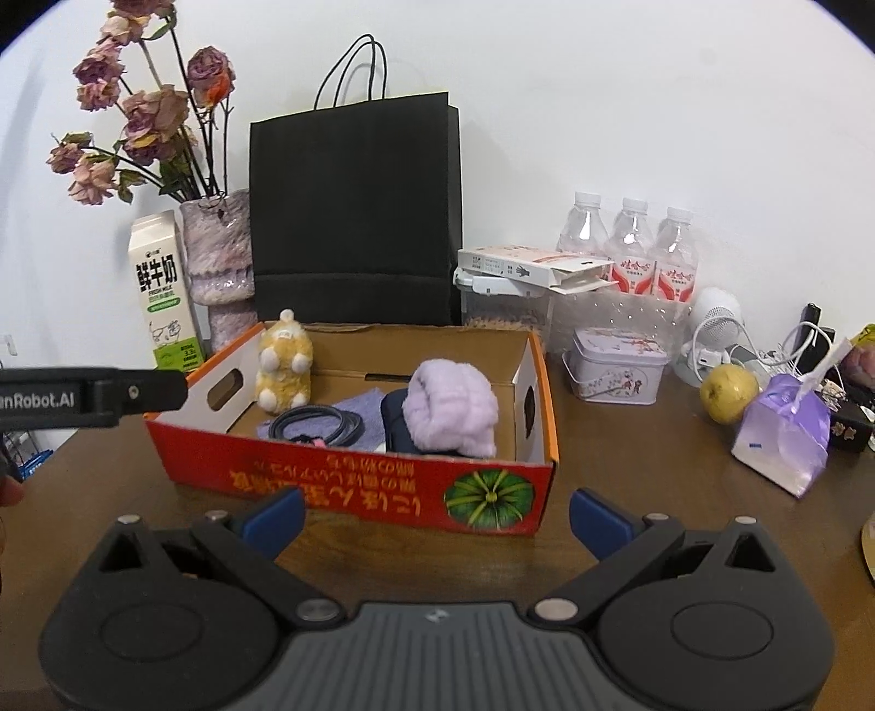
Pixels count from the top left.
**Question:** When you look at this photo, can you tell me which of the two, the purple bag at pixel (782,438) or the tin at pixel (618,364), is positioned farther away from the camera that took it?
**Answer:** The tin

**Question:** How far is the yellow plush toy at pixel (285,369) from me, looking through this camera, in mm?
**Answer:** 370 millimeters

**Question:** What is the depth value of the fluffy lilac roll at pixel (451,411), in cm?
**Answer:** 26.4 centimeters

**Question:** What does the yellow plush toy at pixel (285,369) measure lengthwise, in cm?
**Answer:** 10.3 centimeters

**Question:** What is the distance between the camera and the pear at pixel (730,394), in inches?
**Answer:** 14.0 inches

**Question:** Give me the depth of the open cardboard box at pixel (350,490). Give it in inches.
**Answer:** 10.7 inches

